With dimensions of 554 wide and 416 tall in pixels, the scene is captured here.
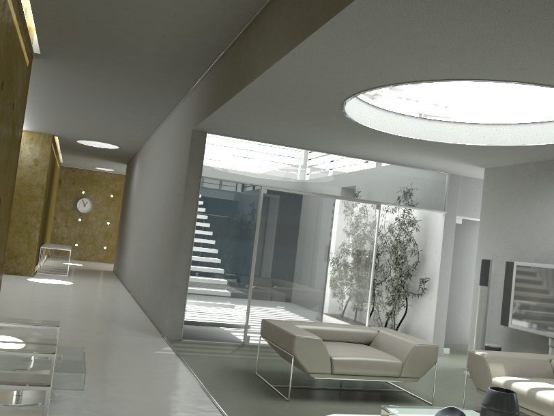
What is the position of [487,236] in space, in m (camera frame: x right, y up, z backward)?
(2.79, -0.37, -8.03)

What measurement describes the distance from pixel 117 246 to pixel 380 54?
50.2 ft

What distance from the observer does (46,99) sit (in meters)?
9.99

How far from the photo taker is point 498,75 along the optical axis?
14.0ft

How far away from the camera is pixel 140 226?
492 inches

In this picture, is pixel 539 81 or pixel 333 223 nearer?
pixel 539 81

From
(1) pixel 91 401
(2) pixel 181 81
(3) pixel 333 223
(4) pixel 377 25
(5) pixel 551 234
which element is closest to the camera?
(4) pixel 377 25

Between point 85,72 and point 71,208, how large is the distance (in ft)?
48.2

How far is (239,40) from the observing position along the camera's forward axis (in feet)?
19.1

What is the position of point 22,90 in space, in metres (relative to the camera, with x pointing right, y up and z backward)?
(-2.87, 1.32, -6.80)

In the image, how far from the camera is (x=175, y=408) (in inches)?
184

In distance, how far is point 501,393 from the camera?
4175mm

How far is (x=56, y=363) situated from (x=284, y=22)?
3.02m

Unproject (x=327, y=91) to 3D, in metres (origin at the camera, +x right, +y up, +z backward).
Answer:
(0.44, 1.00, -5.22)

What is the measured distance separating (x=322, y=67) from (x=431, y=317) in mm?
5556

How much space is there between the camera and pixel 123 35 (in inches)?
245

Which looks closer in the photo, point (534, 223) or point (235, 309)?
point (534, 223)

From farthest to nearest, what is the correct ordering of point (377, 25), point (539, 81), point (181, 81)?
point (181, 81) → point (539, 81) → point (377, 25)

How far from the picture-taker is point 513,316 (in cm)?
706

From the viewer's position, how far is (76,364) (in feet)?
14.6

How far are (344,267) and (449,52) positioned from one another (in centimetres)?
487

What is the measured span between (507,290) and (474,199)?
2.32 m
